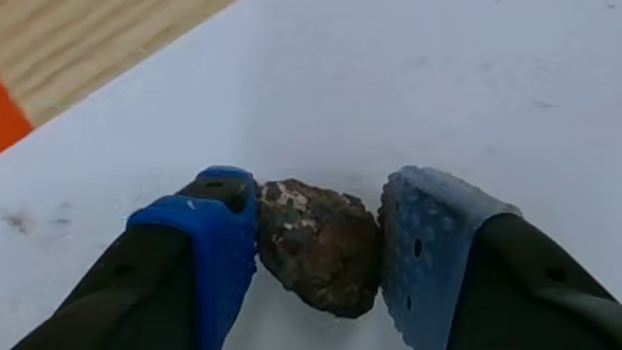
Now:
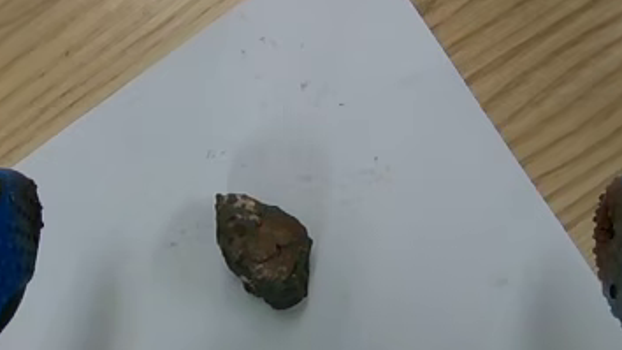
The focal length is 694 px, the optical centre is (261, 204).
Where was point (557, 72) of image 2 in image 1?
out of view
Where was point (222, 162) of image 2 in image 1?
[402, 68]
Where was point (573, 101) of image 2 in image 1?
out of view
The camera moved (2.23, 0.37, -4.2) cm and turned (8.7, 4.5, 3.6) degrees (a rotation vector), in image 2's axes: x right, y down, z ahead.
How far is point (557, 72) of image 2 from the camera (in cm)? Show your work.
Same point in image 1: out of view, so can't triangulate
Depth by eye ≈ 16.0 cm
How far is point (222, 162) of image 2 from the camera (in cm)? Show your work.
Same point in image 1: (402, 68)
Lens distortion: small
With the camera's turn undone = (402, 68) rotated by (-8.7, -4.5, -3.6) degrees = (339, 169)
Parallax in x = 339 - 222 = 117 px
Pixels from centre = 339 - 261 = 78 px
Depth = (focal length × move right - pixels from centre × move ahead) / parallax = (694 × 2.23 - 78 × (-4.2)) / 117 = (1547.62 - (-327.6)) / 117 = 1875.22 / 117 = 16.0 cm
